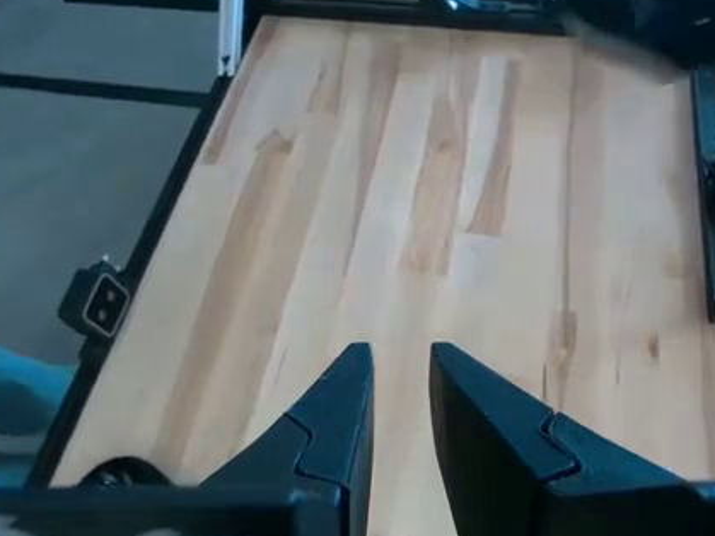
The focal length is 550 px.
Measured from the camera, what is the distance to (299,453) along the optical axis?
6.4 cm

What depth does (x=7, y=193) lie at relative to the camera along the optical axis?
5.576 feet

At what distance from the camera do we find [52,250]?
1576mm

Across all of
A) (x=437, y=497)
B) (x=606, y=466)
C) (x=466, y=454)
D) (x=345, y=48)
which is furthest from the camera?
(x=345, y=48)

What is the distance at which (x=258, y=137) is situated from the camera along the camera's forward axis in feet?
1.933

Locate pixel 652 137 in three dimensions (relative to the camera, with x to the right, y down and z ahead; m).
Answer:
(0.292, -0.129, 0.547)

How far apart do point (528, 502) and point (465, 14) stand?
0.658m

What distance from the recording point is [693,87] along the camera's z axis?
572 millimetres

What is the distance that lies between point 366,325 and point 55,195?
60.66 inches

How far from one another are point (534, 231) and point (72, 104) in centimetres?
184.9

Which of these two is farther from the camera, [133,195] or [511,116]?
[133,195]

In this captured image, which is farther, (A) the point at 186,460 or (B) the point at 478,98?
(B) the point at 478,98

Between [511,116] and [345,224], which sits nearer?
[345,224]

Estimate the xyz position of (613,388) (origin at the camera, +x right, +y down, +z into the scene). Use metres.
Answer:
(0.199, 0.093, 0.427)

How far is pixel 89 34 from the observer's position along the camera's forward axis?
207.0cm

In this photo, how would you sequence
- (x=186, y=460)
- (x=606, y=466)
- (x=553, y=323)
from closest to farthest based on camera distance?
1. (x=606, y=466)
2. (x=186, y=460)
3. (x=553, y=323)

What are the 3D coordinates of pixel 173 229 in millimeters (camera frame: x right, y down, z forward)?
(-178, -37, 538)

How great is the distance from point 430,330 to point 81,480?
290 mm

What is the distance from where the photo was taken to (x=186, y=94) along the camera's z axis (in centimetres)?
185.5

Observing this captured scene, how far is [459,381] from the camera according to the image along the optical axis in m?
0.088

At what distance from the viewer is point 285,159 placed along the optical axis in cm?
57.1

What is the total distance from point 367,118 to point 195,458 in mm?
372
